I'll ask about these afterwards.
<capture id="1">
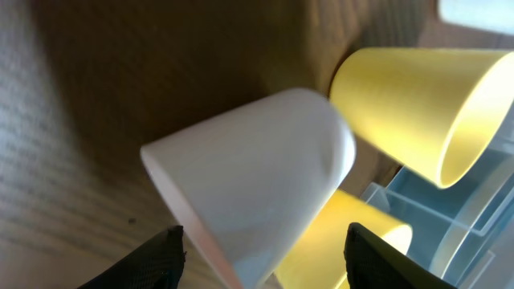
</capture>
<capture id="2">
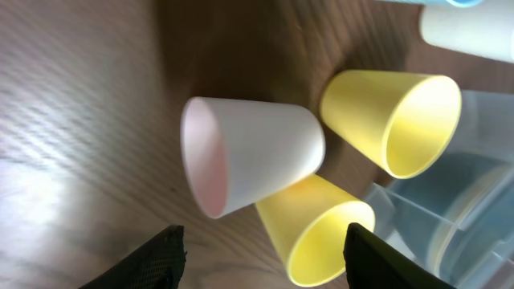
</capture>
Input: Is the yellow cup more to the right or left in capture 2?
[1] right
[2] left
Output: [1] right
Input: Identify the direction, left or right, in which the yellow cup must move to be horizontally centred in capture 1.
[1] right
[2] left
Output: [2] left
